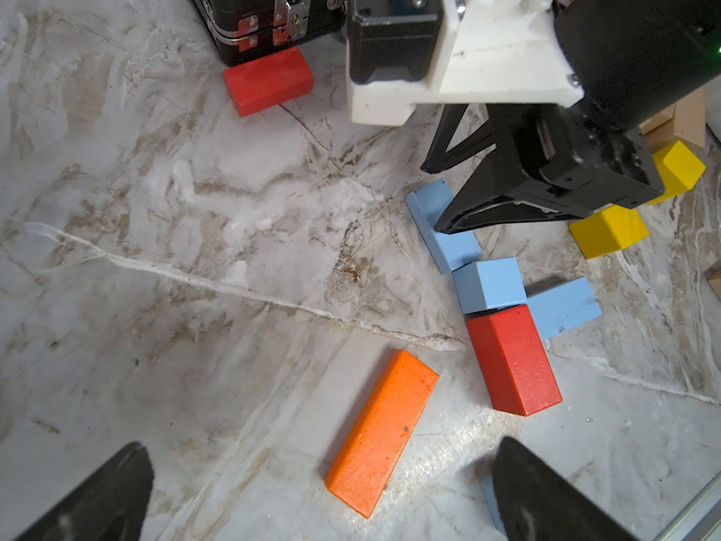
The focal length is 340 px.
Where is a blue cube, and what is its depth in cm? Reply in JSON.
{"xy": [489, 280], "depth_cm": 22.3}
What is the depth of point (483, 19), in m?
0.124
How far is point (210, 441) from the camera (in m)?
0.205
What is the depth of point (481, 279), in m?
0.223
